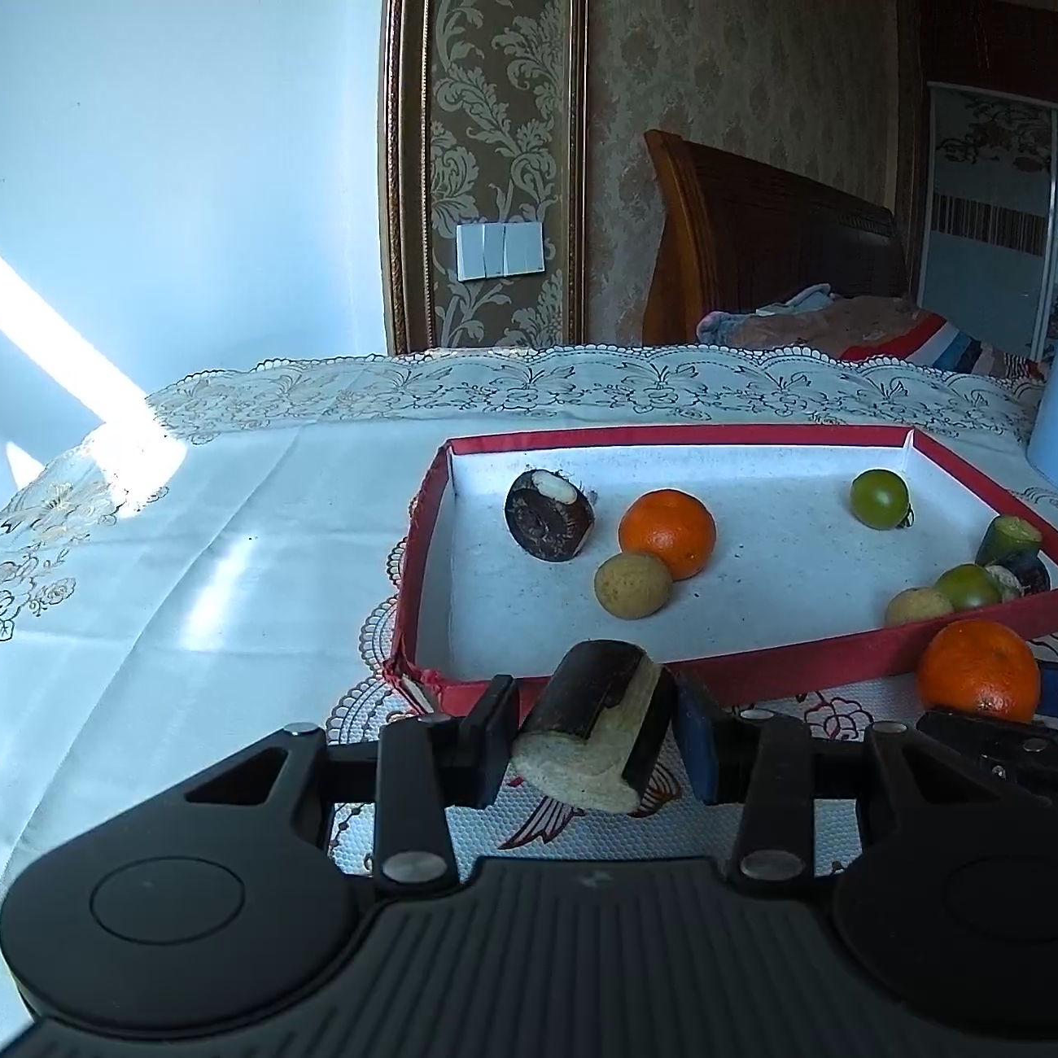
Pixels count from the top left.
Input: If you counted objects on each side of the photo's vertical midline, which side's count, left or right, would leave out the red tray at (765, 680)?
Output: left
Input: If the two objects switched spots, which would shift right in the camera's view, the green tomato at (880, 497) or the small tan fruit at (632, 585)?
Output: the small tan fruit
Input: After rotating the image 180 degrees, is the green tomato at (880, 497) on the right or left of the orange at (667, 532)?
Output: left
